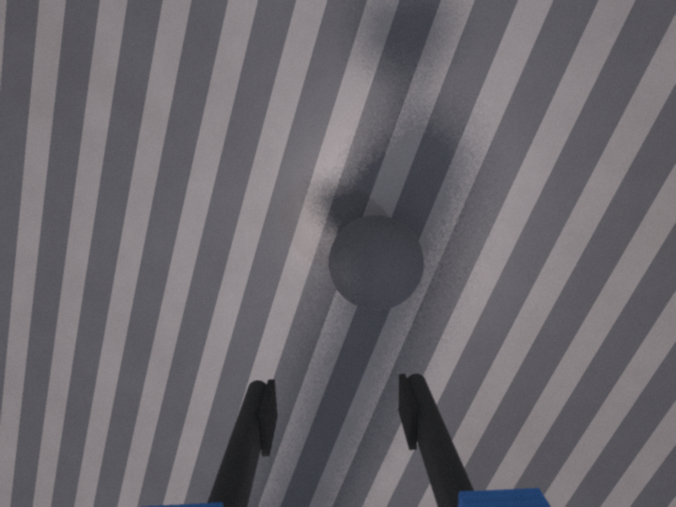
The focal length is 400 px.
Input: The ball at 376,262 vs the point at 200,323, which is nearer the lens?
Output: ball at 376,262
Input: The point at 651,246 is how far from the camera? [inches] Leave out the unit.
Output: 11.3
Input: Report the depth value at the point at 338,17. [inches] Leave out the unit.
Output: 10.8
Input: Does the point at 222,400 or the point at 307,244 sit farther from the camera?
Output: point at 222,400
Input: Compute the norm of the vector from the ball at 376,262 to the point at 307,244. [inches] Leave out the unit.
Output: 3.4
Input: dist the point at 200,323 to the point at 338,17? [inches] Leave out the unit.
Output: 10.5
Input: At what distance from the camera does the point at 348,372 appear? [inches] Leave out the unit.
Output: 13.6
